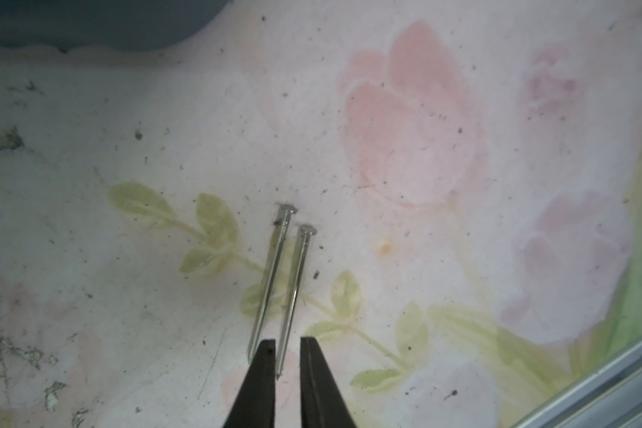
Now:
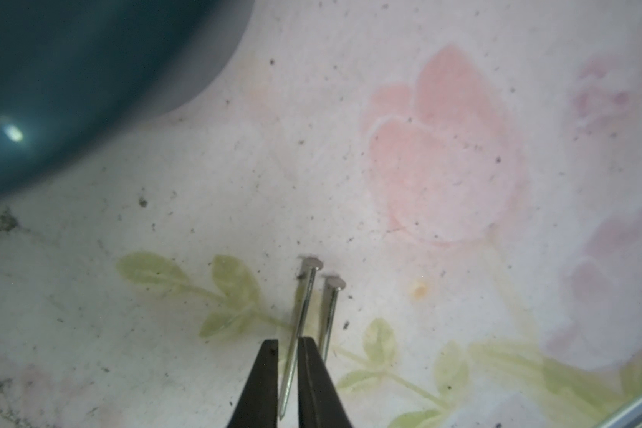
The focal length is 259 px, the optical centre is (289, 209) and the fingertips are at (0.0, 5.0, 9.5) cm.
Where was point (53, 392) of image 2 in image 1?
[37, 313]
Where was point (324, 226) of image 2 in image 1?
[301, 176]
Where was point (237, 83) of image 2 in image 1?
[231, 34]
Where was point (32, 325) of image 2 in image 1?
[25, 244]
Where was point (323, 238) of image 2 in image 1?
[299, 188]
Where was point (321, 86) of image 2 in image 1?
[305, 45]
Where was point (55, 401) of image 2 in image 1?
[38, 323]
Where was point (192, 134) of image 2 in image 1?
[188, 77]
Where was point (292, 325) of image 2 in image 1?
[267, 269]
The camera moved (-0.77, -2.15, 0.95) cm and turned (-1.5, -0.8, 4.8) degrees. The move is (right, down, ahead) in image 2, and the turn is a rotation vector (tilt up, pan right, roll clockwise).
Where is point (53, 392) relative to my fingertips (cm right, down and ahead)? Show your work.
Match in image 1: (37, 313)
Lens distortion: small
Corrected for the turn = (37, 313) rotated by (1.5, 0.8, -4.8) degrees = (56, 324)
Disparity in y = 324 - 392 = -68 px
Pixels from centre = 324 - 209 = 115 px
Depth = (focal length · move down - pixels from centre · move ahead) / disparity = (259 · (-2.15) - 115 · 0.95) / (-68) = (-556.85 - 109.25) / (-68) = -666.1 / (-68) = 9.8 cm
Right of the camera ≈ -9.0 cm
Down from the camera ≈ 6.5 cm
Offset = (right, down, depth) - fingertips = (-9.0, 6.5, 9.8) - (0.0, 5.0, 9.5) = (-9.0, 1.5, 0.3) cm
Is that point where the fingertips would close? no
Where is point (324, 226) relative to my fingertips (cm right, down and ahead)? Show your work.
Match in image 1: (301, 176)
Lens distortion: small
Corrected for the turn = (301, 176) rotated by (1.5, 0.8, -4.8) degrees = (302, 168)
Disparity in y = 168 - 226 = -58 px
Pixels from centre = 168 - 209 = -41 px
Depth = (focal length · move down - pixels from centre · move ahead) / disparity = (259 · (-2.15) - (-41) · 0.95) / (-58) = (-556.85 - (-38.95)) / (-58) = -517.9 / (-58) = 8.9 cm
Right of the camera = (x - centre x) · depth / focal length = (324 - 289) · 8.9 / 259 = 1.2 cm
Down from the camera = (y - centre y) · depth / focal length = (226 - 209) · 8.9 / 259 = 0.6 cm
Offset = (right, down, depth) - fingertips = (1.2, 0.6, 8.9) - (0.0, 5.0, 9.5) = (1.2, -4.4, -0.6) cm
Is that point where the fingertips would close? no
